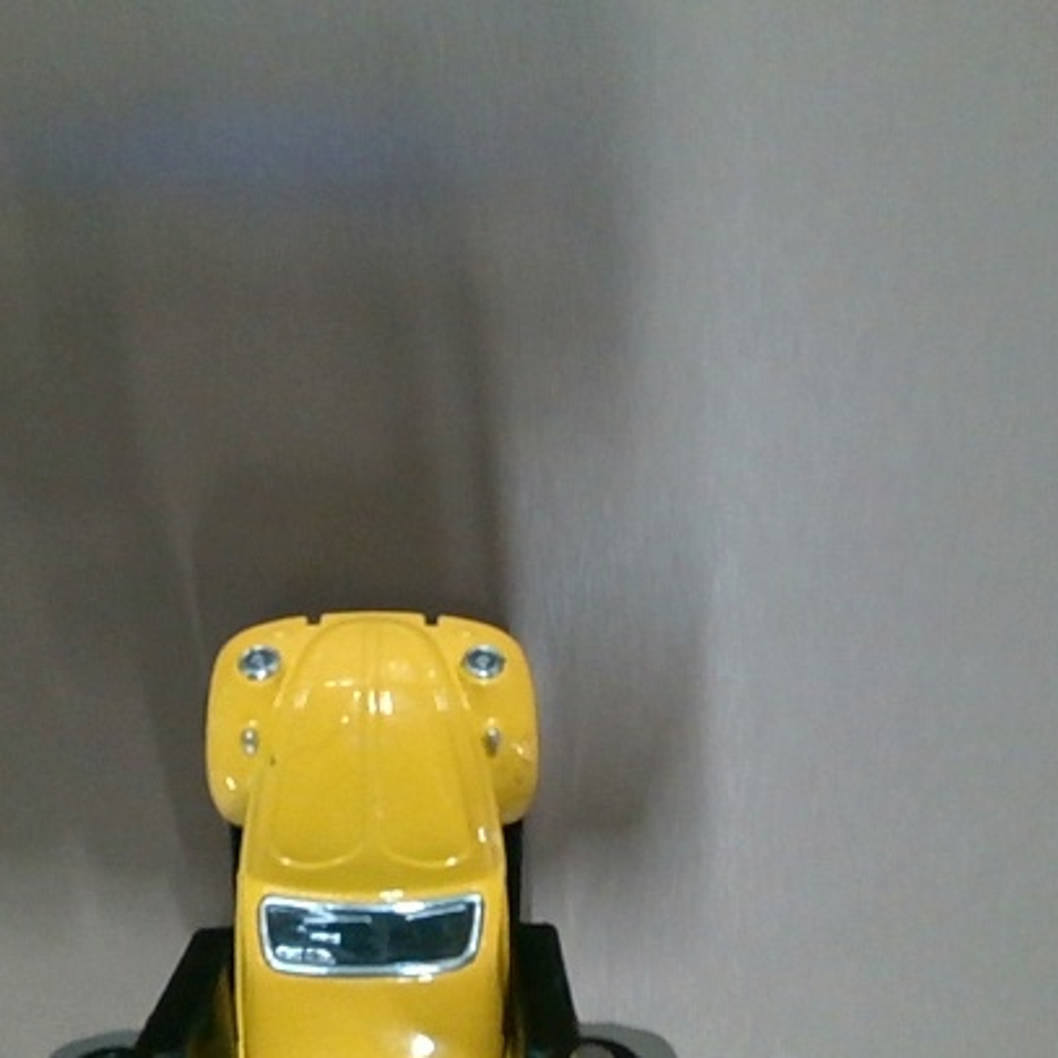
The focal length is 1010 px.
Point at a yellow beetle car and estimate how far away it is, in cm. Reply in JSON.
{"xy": [370, 734], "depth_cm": 13.2}
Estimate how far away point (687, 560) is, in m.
0.15
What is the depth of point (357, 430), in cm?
14.7
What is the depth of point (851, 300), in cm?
14.4
